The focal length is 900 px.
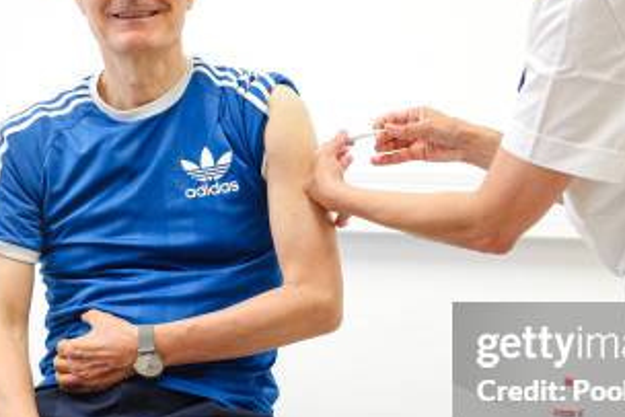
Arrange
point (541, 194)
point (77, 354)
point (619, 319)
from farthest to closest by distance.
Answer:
point (619, 319) > point (77, 354) > point (541, 194)

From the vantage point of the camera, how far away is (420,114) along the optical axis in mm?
1393

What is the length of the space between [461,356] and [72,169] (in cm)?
111

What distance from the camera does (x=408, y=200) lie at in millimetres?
1119

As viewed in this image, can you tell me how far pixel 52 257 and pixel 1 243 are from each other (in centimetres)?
8

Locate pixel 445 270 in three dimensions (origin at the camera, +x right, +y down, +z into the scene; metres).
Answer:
(0.31, 0.15, 2.11)

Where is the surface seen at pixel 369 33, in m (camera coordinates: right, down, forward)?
(0.14, -0.43, 2.20)

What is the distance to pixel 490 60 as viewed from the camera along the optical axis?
214 centimetres

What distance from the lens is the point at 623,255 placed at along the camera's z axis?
1047 millimetres

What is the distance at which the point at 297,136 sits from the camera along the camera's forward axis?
135cm

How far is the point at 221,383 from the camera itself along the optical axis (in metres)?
1.28

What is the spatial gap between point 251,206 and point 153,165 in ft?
0.52

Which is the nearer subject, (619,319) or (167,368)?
(167,368)

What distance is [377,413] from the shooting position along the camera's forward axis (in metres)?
2.10

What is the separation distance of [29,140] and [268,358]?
0.49m

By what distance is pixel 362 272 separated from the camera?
2.14 metres

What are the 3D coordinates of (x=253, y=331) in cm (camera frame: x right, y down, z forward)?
(-8, 17, 122)

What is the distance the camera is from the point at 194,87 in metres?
1.42

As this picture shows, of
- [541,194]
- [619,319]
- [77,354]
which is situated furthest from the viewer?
[619,319]

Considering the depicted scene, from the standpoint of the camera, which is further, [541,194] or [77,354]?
[77,354]

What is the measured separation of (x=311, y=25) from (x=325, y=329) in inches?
44.4

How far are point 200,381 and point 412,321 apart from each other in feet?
3.03
